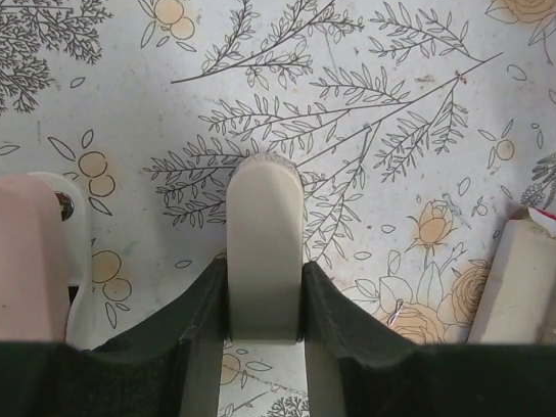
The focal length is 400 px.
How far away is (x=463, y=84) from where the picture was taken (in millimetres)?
169

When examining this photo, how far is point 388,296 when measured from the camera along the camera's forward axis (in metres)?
0.17

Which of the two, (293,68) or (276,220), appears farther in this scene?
(293,68)

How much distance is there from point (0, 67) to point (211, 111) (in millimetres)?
71

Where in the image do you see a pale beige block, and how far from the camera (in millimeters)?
[264,210], 110 millimeters

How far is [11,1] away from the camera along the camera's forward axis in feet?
0.43

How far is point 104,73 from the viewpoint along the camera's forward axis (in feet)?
0.46

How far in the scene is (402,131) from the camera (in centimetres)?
16.4

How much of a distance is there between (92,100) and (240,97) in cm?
5.2

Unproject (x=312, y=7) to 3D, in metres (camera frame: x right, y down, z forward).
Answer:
(0.013, -0.077, 0.153)

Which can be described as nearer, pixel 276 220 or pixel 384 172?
pixel 276 220

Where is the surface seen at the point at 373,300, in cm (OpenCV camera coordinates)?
(4.0, 3.9, 16.6)

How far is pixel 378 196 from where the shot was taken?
164 millimetres

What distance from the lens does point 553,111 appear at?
7.07 inches

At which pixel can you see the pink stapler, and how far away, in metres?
(6, 266), 0.100 metres

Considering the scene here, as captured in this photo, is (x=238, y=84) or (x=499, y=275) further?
(x=499, y=275)

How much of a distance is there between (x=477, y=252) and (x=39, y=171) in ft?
0.59

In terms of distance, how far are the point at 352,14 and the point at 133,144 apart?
0.10 meters

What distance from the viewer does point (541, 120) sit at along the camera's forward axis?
7.02 inches
